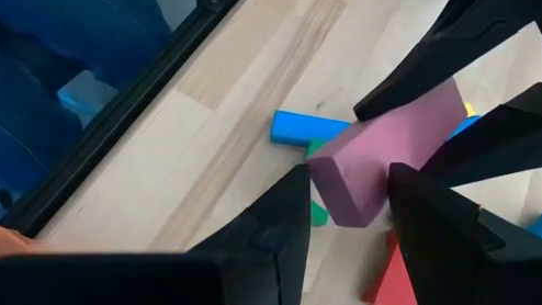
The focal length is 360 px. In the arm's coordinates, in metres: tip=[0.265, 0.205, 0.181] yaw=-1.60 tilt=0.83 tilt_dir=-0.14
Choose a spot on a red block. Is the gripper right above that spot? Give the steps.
Red block: at (390, 295)
Going straight down, the gripper lands at: (345, 183)
Error right in the picture ≈ 0.064 m
Error up in the picture ≈ -0.030 m
Picture right, in the arm's axes = (cos(yaw), sin(yaw)) = (cos(-1.60), sin(-1.60)) = (-0.029, -1.000)
Picture up, in the arm's axes = (-sin(yaw), cos(yaw)) = (1.000, -0.029)
Move = error right × picture right + error up × picture up = 0.064 × (-0.029, -1.000) + (-0.030) × (1.000, -0.029) = (-0.032, -0.063) m
New position = tip + move = (0.265, 0.205) + (-0.032, -0.063) = (0.233, 0.142) m
Length of the move = √((-0.032)² + (-0.063)²) = 0.071 m
Lined up (within 0.02 m)? 0.071 ≥ 0.02, so no
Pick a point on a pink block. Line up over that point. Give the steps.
Pink block: at (404, 135)
Going straight down, the gripper lands at: (345, 183)
Error right in the picture ≈ 0.020 m
Error up in the picture ≈ 0.018 m
Picture right, in the arm's axes = (cos(yaw), sin(yaw)) = (cos(-1.60), sin(-1.60)) = (-0.029, -1.000)
Picture up, in the arm's axes = (-sin(yaw), cos(yaw)) = (1.000, -0.029)
Move = error right × picture right + error up × picture up = 0.020 × (-0.029, -1.000) + 0.018 × (1.000, -0.029) = (0.017, -0.021) m
New position = tip + move = (0.265, 0.205) + (0.017, -0.021) = (0.282, 0.184) m
Length of the move = √(0.017² + (-0.021)²) = 0.027 m
Lined up to begin with (within 0.02 m)? 0.027 ≥ 0.02, so no
